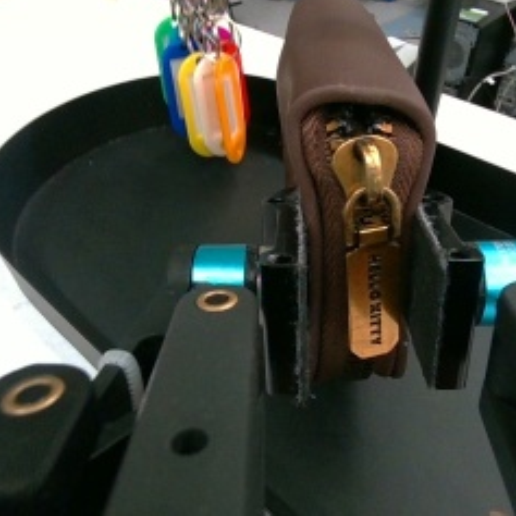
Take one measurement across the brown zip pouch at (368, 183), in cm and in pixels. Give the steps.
Actual span ≈ 2.6 cm
Endpoints: (299, 190), (427, 178)
Apparent span = √((427 − 299)² + (190 − 178)²) = 129 px
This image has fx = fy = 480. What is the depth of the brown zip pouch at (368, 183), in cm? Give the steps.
Distance from the camera = focal length × actual span / apparent span = 480 × 2.6 / 129 = 9.7 cm
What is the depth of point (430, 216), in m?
0.095
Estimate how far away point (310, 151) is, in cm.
9.2
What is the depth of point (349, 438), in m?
0.142
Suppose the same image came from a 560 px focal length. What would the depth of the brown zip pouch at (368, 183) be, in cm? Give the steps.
Distance from the camera = focal length × actual span / apparent span = 560 × 2.6 / 129 = 11.3 cm
